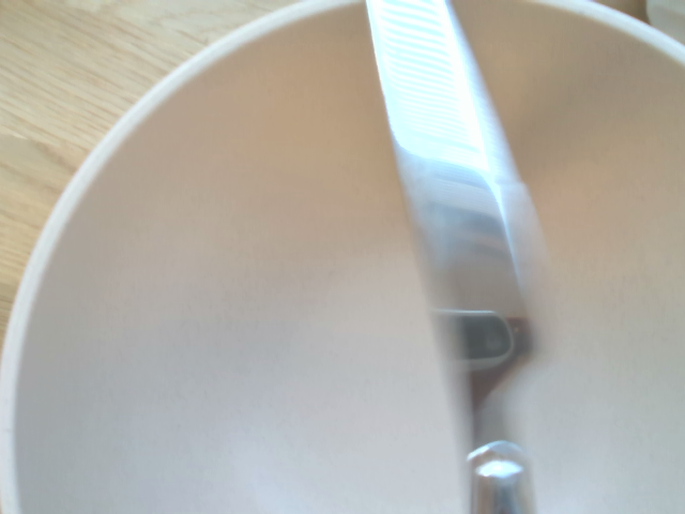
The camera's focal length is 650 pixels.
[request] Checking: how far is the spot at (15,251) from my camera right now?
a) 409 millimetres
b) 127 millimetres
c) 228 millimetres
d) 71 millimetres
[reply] c
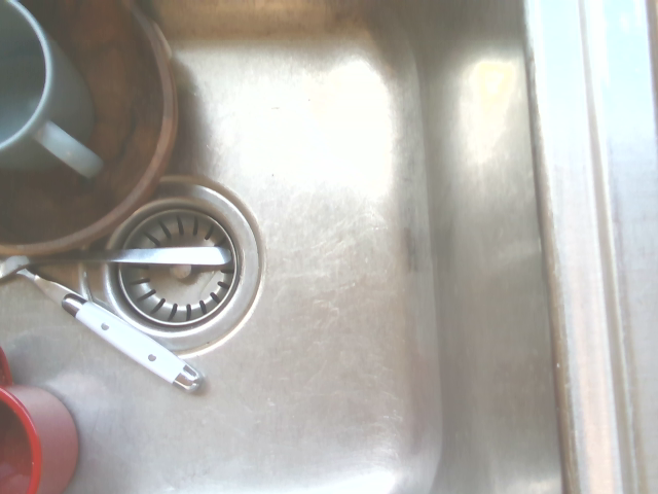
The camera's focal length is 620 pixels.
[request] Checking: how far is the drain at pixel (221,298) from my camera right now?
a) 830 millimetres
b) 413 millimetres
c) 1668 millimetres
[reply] b
